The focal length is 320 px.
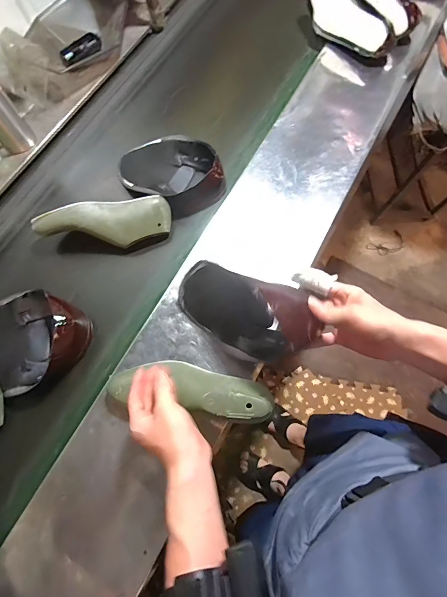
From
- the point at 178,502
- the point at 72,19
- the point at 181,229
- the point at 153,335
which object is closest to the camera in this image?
the point at 178,502

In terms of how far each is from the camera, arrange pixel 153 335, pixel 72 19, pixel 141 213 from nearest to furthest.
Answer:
pixel 153 335, pixel 141 213, pixel 72 19

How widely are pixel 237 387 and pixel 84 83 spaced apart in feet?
2.939

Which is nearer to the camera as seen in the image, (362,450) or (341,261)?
(362,450)

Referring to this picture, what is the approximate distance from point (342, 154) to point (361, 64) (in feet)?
0.960

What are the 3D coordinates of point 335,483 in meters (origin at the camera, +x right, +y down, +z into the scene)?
(0.148, 0.245, 0.425)

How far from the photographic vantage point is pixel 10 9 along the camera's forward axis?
79.3 cm

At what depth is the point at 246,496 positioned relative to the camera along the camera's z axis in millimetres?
1272

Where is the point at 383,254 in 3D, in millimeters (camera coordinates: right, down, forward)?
(769, -213, 1542)

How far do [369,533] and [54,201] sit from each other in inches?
37.91

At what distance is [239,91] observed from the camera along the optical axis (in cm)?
121.8

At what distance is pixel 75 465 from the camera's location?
54.1cm

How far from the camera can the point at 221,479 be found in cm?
132.4

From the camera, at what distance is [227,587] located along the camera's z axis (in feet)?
0.949

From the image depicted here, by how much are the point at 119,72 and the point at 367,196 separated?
1159mm

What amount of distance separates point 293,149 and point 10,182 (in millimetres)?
680

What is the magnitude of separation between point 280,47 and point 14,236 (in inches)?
46.80

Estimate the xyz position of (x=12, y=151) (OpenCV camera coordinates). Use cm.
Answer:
(-51.3, -35.7, 79.0)

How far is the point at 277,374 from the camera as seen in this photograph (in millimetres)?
1387

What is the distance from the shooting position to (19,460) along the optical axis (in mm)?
617

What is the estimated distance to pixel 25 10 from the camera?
819 millimetres

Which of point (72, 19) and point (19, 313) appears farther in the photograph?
point (72, 19)

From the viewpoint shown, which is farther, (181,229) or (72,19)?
(72,19)
